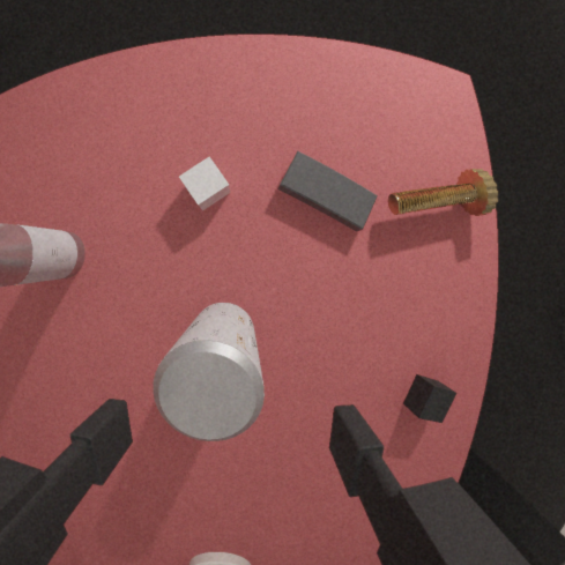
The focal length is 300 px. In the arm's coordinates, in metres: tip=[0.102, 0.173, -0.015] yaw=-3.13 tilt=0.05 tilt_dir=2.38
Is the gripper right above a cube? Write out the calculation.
Cube: at (429, 399)
Where the gripper would land: (229, 408)
Offset right in the picture ~ 0.182 m
Offset up in the picture ~ -0.057 m (measured in the arm's xy plane; from this camera angle, the point appears above the landing spot)
Picture right, in the arm's axes = (cos(yaw), sin(yaw)) = (cos(-3.13), sin(-3.13)) = (-1.000, -0.012)
Picture up, in the arm's axes = (-sin(yaw), cos(yaw)) = (0.012, -1.000)
Move = offset right * picture right + offset up * picture up = 0.182 * (-1.000, -0.012) + (-0.057) * (0.012, -1.000) = (-0.183, 0.055) m
New position = tip + move = (0.102, 0.173) + (-0.183, 0.055) = (-0.081, 0.228) m
Distance to move = sqrt((-0.183)**2 + 0.055**2) = 0.191 m
Lined up (within 0.02 m)? 0.191 >= 0.02, so no
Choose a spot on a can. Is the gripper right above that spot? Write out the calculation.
Can: at (212, 377)
Where the gripper would land: (229, 408)
Offset right in the picture ~ -0.008 m
Offset up in the picture ~ 0.015 m
Picture right, in the arm's axes = (cos(yaw), sin(yaw)) = (cos(-3.13), sin(-3.13)) = (-1.000, -0.012)
Picture up, in the arm's axes = (-sin(yaw), cos(yaw)) = (0.012, -1.000)
Move = offset right * picture right + offset up * picture up = -0.008 * (-1.000, -0.012) + 0.015 * (0.012, -1.000) = (0.008, -0.015) m
New position = tip + move = (0.102, 0.173) + (0.008, -0.015) = (0.110, 0.158) m
Distance to move = sqrt(0.008**2 + (-0.015)**2) = 0.017 m
Lined up (within 0.02 m)? 0.017 < 0.02, so yes
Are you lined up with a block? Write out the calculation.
Block: at (206, 183)
Where the gripper would land: (229, 408)
Offset right in the picture ~ -0.024 m
Offset up in the picture ~ 0.127 m
Picture right, in the arm's axes = (cos(yaw), sin(yaw)) = (cos(-3.13), sin(-3.13)) = (-1.000, -0.012)
Picture up, in the arm's axes = (-sin(yaw), cos(yaw)) = (0.012, -1.000)
Move = offset right * picture right + offset up * picture up = -0.024 * (-1.000, -0.012) + 0.127 * (0.012, -1.000) = (0.026, -0.127) m
New position = tip + move = (0.102, 0.173) + (0.026, -0.127) = (0.128, 0.046) m
Distance to move = sqrt(0.026**2 + (-0.127)**2) = 0.130 m
Lined up (within 0.02 m)? 0.130 >= 0.02, so no
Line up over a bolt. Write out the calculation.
Bolt: at (431, 198)
Where the gripper would land: (229, 408)
Offset right in the picture ~ 0.169 m
Offset up in the picture ~ 0.128 m
Picture right, in the arm's axes = (cos(yaw), sin(yaw)) = (cos(-3.13), sin(-3.13)) = (-1.000, -0.012)
Picture up, in the arm's axes = (-sin(yaw), cos(yaw)) = (0.012, -1.000)
Move = offset right * picture right + offset up * picture up = 0.169 * (-1.000, -0.012) + 0.128 * (0.012, -1.000) = (-0.167, -0.130) m
New position = tip + move = (0.102, 0.173) + (-0.167, -0.130) = (-0.065, 0.043) m
Distance to move = sqrt((-0.167)**2 + (-0.130)**2) = 0.212 m
Lined up before the move (within 0.02 m)? 0.212 >= 0.02, so no
